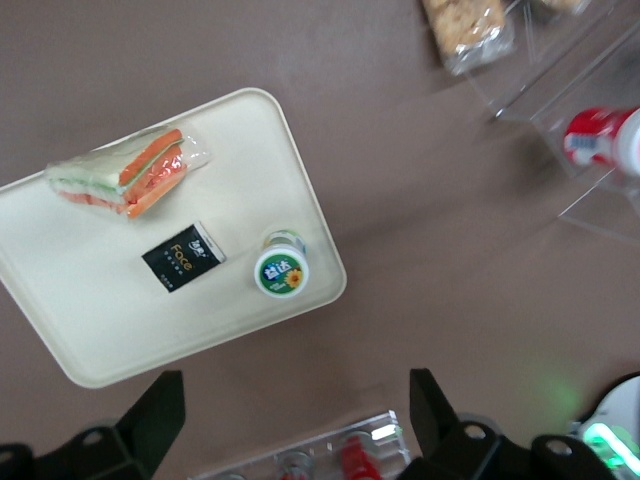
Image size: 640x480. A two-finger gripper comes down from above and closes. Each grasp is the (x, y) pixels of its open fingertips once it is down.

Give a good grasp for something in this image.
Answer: [[101, 144], [114, 222]]

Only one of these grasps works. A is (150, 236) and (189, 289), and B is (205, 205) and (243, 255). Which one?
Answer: A

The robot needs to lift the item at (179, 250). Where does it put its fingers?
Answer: [[167, 227], [204, 279]]

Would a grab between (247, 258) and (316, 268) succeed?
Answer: Yes

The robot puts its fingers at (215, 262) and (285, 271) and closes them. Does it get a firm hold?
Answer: No

